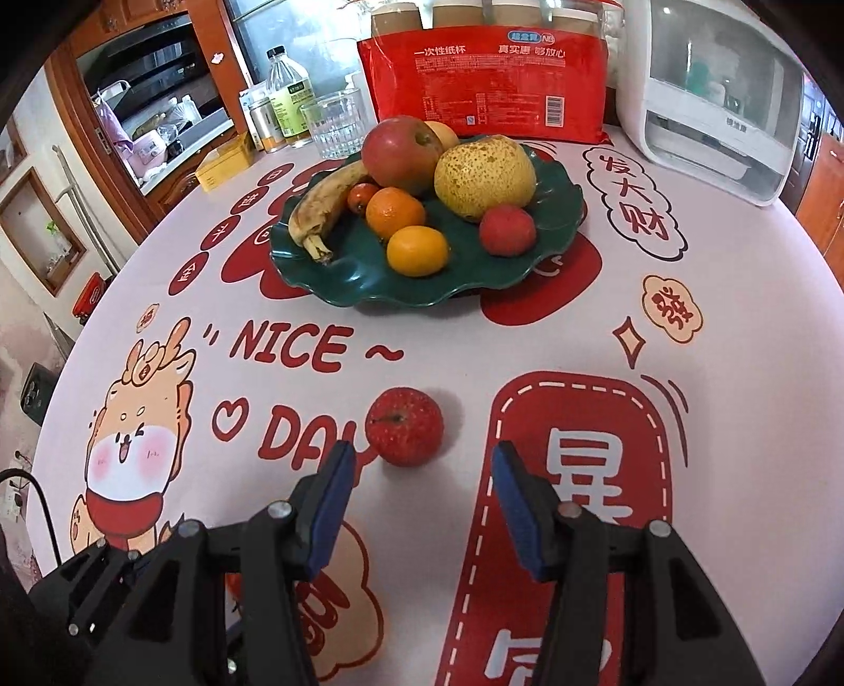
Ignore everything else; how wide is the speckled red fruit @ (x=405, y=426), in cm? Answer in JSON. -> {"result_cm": 3.1}
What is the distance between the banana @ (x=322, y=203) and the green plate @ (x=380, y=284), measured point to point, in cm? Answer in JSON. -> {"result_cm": 9.0}
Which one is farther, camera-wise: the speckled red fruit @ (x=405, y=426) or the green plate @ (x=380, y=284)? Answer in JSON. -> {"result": "green plate"}
